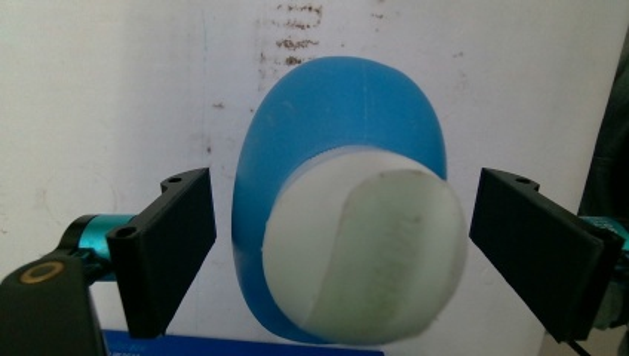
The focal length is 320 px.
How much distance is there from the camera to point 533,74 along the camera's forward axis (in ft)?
0.769

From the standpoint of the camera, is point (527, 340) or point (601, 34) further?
point (527, 340)

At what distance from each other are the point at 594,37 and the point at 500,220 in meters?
0.231

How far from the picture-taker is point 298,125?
0.217 feet

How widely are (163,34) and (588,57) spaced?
0.990 ft

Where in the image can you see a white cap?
(364,251)

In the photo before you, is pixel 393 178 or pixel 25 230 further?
pixel 25 230

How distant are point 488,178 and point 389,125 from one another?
55 millimetres

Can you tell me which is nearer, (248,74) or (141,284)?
(141,284)

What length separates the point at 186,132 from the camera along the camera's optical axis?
0.228 metres

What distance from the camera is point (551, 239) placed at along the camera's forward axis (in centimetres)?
7.5

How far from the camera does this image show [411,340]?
10.70 inches

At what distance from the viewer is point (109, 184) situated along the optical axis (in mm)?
232

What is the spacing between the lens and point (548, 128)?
0.243 meters

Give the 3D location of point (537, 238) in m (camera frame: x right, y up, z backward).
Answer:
(0.055, -0.015, -0.079)

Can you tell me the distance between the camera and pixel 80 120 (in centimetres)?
22.2

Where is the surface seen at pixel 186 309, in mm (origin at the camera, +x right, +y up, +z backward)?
(-102, -104, -254)

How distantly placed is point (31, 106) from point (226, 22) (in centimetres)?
14.5
